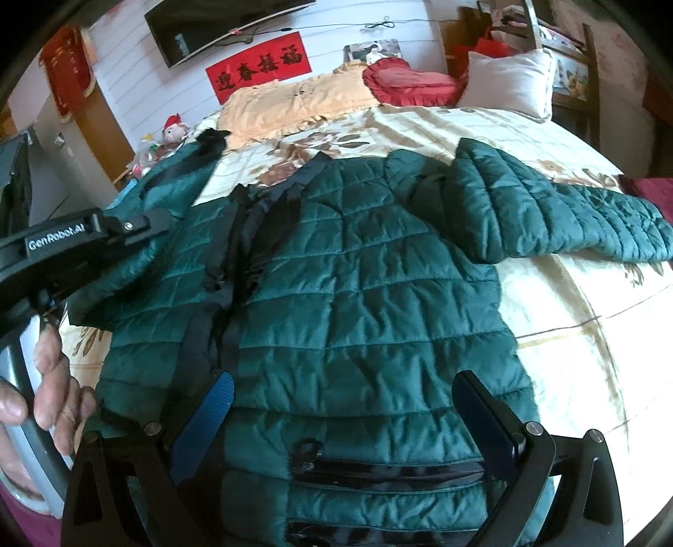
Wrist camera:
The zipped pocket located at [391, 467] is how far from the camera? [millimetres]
116 mm

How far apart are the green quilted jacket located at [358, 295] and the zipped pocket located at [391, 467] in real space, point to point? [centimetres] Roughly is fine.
12 cm

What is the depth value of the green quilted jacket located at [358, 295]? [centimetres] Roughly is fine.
20 cm

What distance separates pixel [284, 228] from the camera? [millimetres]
274 mm

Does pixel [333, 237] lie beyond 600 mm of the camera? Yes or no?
no

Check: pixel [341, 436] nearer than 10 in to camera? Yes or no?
yes

